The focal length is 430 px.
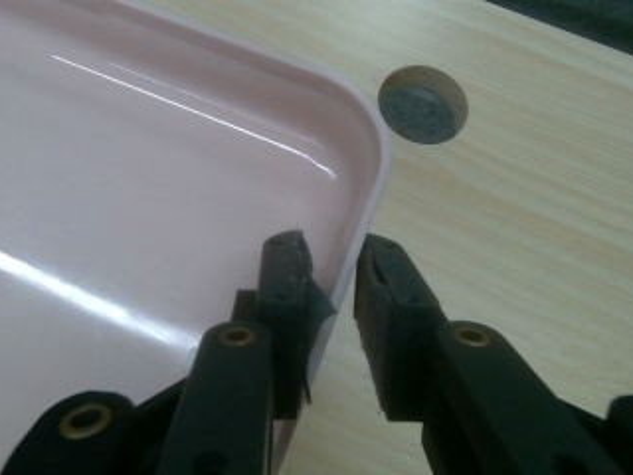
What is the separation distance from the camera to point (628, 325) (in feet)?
0.705

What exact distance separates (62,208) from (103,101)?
0.155 feet

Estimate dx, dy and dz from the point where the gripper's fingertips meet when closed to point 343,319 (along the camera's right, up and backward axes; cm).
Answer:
(1.1, -3.2, -9.0)

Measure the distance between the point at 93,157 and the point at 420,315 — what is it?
0.488ft

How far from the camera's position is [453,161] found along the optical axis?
0.757 ft

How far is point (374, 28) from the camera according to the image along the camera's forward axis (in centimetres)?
25.0

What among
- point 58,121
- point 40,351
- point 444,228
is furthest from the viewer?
point 444,228

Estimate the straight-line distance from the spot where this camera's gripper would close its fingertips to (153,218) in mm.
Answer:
84

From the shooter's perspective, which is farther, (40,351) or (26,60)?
(26,60)

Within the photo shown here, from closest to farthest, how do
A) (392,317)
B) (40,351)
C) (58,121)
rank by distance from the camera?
(392,317) < (40,351) < (58,121)

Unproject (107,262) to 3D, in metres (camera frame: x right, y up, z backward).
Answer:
(-0.080, -0.009, -0.159)

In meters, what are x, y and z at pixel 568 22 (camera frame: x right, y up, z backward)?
(0.629, 0.537, -1.111)

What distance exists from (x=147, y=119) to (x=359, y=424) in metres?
0.158

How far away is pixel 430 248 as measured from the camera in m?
0.216

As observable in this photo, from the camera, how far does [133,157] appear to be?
0.551ft

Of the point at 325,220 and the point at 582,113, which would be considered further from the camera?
the point at 582,113

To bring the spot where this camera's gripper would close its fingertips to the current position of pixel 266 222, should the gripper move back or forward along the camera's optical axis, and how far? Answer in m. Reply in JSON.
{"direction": "forward", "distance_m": 0.051}

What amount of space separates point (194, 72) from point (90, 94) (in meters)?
0.046

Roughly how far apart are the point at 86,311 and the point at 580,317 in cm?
22.1

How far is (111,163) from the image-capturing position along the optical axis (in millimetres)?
167

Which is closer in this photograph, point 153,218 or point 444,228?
point 153,218

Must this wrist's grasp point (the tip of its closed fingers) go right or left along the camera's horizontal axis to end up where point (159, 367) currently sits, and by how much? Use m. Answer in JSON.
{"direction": "left", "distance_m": 0.056}

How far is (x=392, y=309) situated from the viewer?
76mm

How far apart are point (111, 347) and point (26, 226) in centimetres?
6.1

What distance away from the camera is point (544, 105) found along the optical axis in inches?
9.66

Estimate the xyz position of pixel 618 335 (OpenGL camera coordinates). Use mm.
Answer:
(143, -47, -213)

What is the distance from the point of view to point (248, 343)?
68 millimetres
